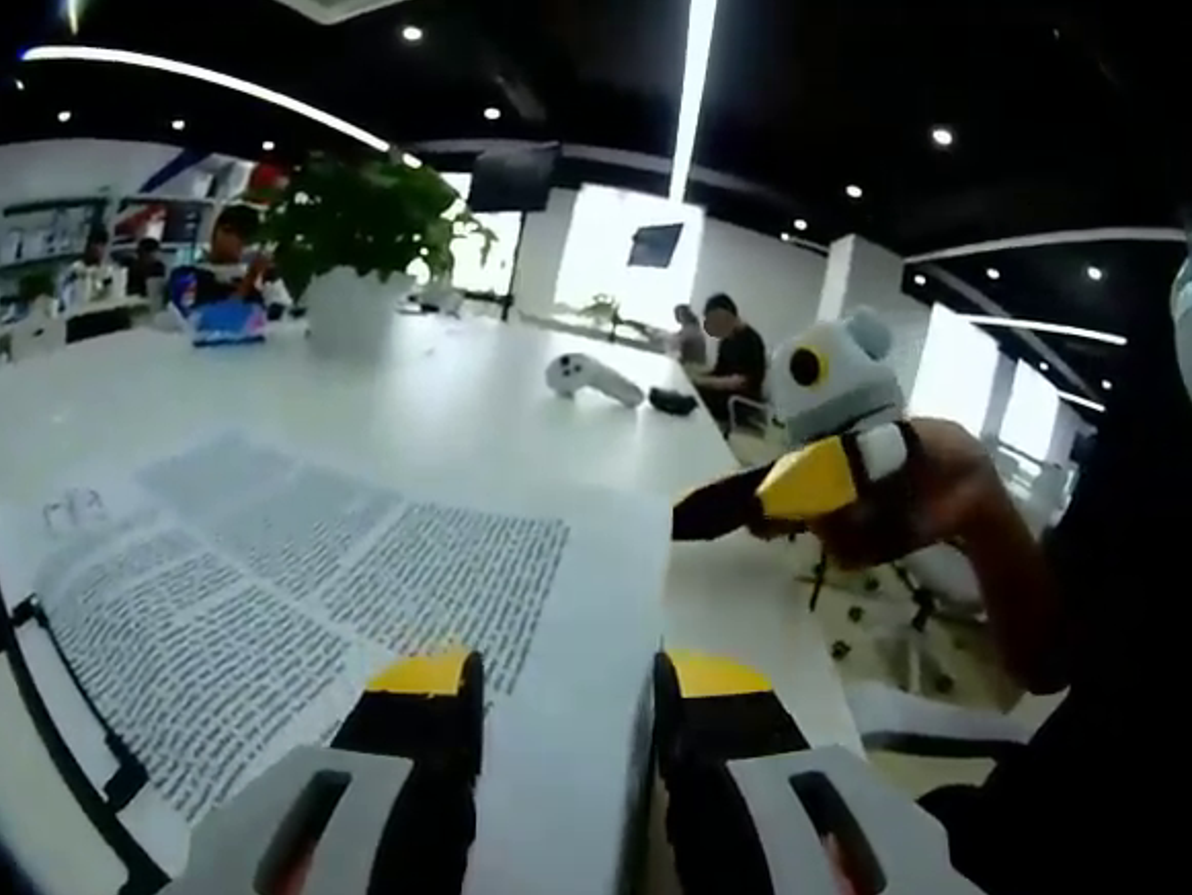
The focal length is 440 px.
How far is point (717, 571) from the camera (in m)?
0.223
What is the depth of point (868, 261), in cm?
366.6
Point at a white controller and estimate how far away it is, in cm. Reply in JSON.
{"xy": [571, 372], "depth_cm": 55.3}
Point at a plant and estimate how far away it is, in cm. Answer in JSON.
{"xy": [380, 216], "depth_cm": 46.5}
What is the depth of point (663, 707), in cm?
9.6
